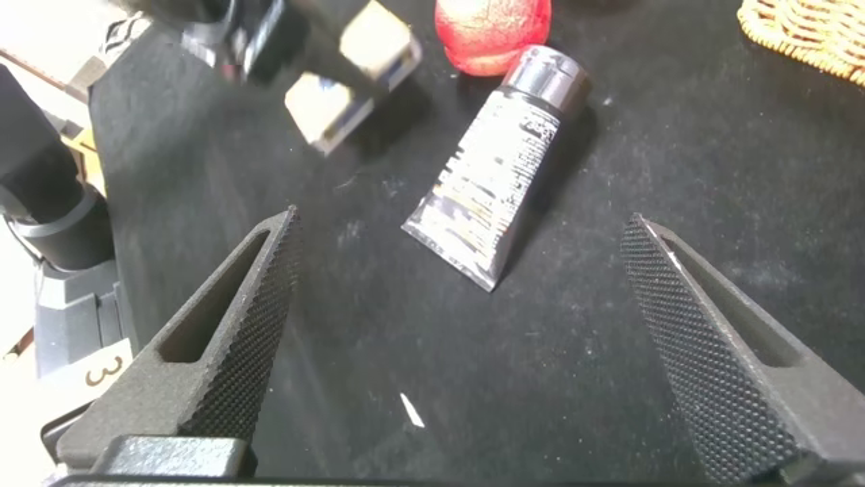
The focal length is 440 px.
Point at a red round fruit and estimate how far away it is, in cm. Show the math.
Position in the image: (488, 29)
Endpoints: (441, 37), (546, 37)
Span in pixels = 546 − 441 = 105 px
Physical span ≈ 6.5 cm
Distance = focal length × physical span / span in pixels = 440 × 6.5 / 105 = 27.2 cm
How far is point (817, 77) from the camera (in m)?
0.210
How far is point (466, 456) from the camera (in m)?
0.219
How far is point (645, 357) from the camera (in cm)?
20.0
